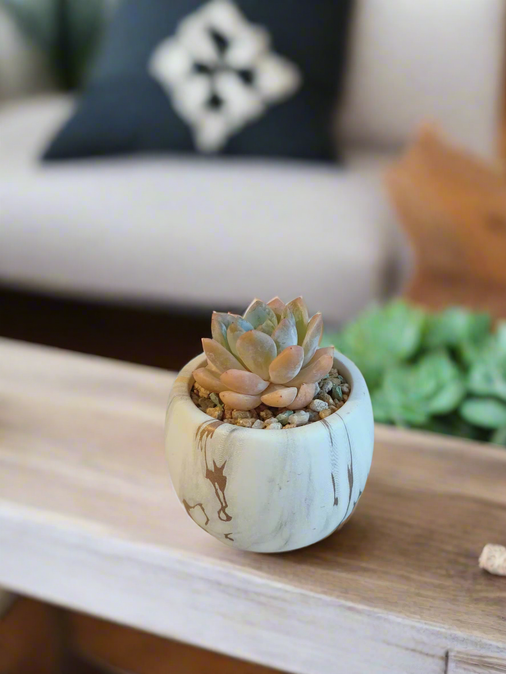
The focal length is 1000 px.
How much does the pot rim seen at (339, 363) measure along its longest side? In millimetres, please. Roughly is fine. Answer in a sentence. The overall length of the pot rim seen at (339, 363) works out to 80 millimeters.
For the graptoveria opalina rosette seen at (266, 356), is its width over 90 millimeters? No.
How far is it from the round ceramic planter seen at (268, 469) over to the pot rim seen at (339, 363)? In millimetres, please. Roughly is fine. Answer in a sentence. The segment joining the round ceramic planter seen at (268, 469) and the pot rim seen at (339, 363) has a length of 65 millimeters.
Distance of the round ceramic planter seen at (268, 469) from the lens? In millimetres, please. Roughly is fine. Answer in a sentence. The camera sees the round ceramic planter seen at (268, 469) at a depth of 372 millimeters.
